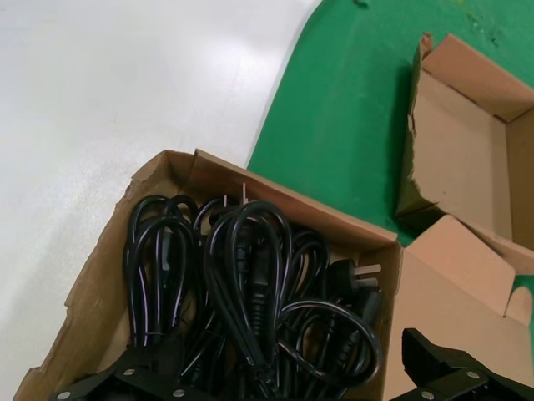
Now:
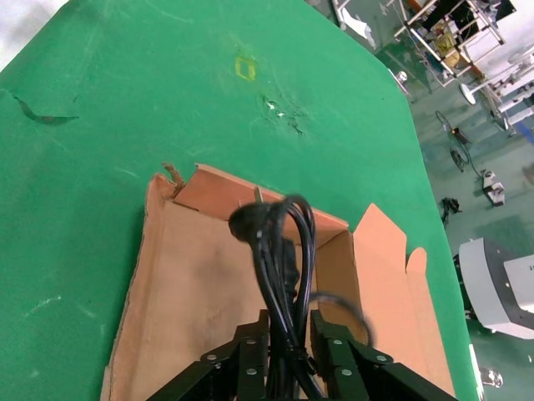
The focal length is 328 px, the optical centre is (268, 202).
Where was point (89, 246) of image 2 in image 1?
[377, 77]
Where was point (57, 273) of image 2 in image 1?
[365, 85]
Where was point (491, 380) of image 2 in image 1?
out of view
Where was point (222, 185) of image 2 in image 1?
[458, 50]
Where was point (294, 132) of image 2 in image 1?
[492, 44]
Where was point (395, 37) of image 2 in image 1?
out of view
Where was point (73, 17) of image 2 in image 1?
out of view
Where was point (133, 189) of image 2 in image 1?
[395, 55]
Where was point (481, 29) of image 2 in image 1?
out of view
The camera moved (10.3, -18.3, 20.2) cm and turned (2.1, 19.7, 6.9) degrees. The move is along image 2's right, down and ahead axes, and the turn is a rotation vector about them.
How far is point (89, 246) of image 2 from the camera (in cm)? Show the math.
Match in image 1: (377, 77)
Lens distortion: small
With the camera's turn undone = (377, 77) rotated by (-2.1, -19.7, -6.9) degrees = (246, 91)
Disparity in x = 246 - 89 = 157 px
Pixels from centre = 246 - 268 = -22 px
Depth = (focal length * move right - pixels from centre * move ahead) / disparity = (328 * 10.3 - (-22) * 20.2) / 157 = (3378.4 - (-444.4)) / 157 = 3822.8 / 157 = 24.3 cm
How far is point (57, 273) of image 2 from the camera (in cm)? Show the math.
Match in image 1: (365, 85)
Lens distortion: small
With the camera's turn undone = (365, 85) rotated by (-2.1, -19.7, -6.9) degrees = (236, 98)
Disparity in x = 236 - 57 = 179 px
Pixels from centre = 236 - 268 = -32 px
Depth = (focal length * move right - pixels from centre * move ahead) / disparity = (328 * 10.3 - (-32) * 20.2) / 179 = (3378.4 - (-646.4)) / 179 = 4024.8 / 179 = 22.5 cm
